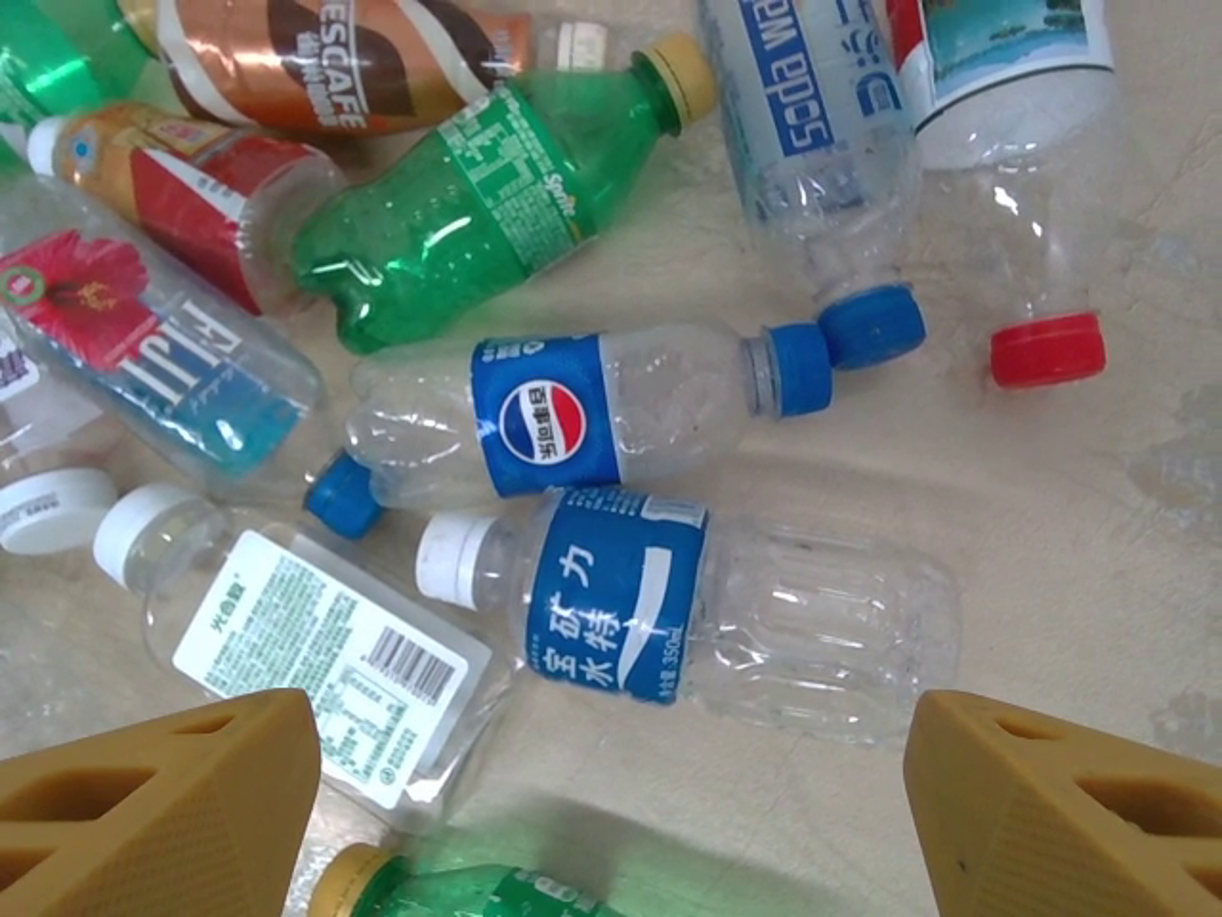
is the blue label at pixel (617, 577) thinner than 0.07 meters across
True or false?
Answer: true
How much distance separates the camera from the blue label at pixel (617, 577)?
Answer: It's about 212 millimeters away.
